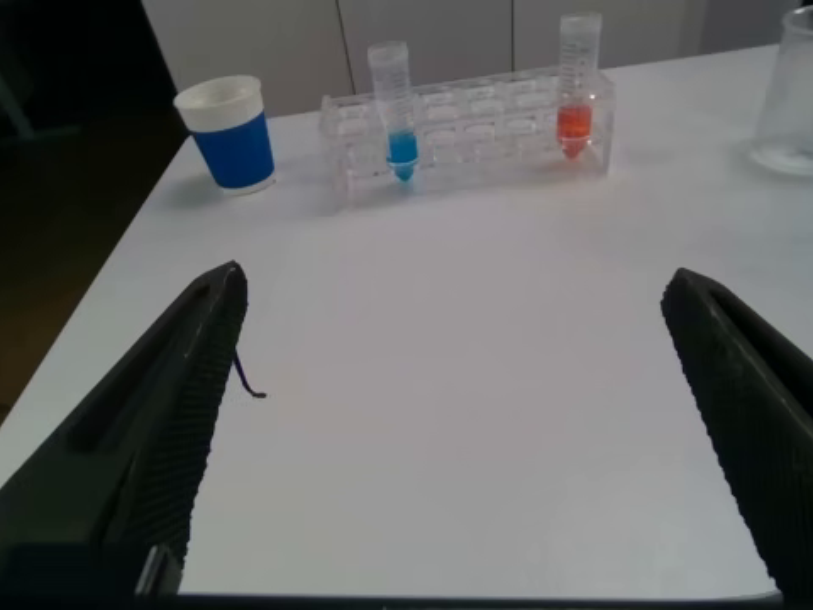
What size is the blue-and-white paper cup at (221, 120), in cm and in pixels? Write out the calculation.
True size ≈ 10.5 cm
Opposite edges: (215, 80), (234, 194)
Size in the image = √((234 - 215)² + (194 - 80)²) = 116 px
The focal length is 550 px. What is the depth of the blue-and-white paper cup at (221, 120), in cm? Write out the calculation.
Distance = focal length × true size / size in the image = 550 × 10.5 / 116 = 49.8 cm
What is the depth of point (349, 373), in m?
0.33
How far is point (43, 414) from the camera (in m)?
0.34
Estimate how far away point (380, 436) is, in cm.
29.7
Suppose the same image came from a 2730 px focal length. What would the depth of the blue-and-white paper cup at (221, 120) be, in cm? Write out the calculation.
Distance = focal length × true size / size in the image = 2730 × 10.5 / 116 = 247.1 cm
